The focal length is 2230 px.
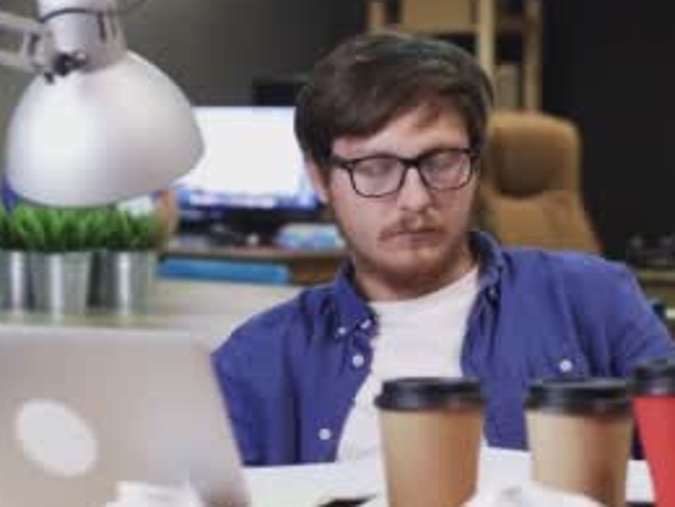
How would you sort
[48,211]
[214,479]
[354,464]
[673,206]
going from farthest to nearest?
[673,206] > [48,211] > [354,464] > [214,479]

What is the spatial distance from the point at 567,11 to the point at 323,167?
27.3ft

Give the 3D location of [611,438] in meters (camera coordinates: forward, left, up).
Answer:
(1.95, -0.24, -0.16)

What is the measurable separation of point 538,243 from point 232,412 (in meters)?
4.80

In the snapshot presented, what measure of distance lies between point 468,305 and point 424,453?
671 mm

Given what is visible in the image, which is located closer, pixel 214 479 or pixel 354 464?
pixel 214 479

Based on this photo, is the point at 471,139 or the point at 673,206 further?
the point at 673,206

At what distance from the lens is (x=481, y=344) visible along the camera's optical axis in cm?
262

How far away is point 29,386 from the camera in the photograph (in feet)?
6.34

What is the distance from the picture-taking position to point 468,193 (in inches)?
103

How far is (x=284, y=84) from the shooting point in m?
9.71

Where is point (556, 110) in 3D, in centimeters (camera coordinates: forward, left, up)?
(1089, -108, 70)

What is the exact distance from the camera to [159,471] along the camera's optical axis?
1.92 m

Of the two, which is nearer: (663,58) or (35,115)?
(35,115)

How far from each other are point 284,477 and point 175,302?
2.80 metres

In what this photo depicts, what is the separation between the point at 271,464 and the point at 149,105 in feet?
2.28

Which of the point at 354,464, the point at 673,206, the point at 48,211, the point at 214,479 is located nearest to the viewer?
the point at 214,479

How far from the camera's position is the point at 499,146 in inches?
295

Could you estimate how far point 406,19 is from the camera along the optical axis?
10808mm

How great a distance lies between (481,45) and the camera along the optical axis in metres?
10.4

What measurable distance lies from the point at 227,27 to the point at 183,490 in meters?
9.38

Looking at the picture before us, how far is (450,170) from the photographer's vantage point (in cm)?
257

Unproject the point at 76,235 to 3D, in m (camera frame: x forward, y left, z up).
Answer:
(4.93, 0.57, 0.04)
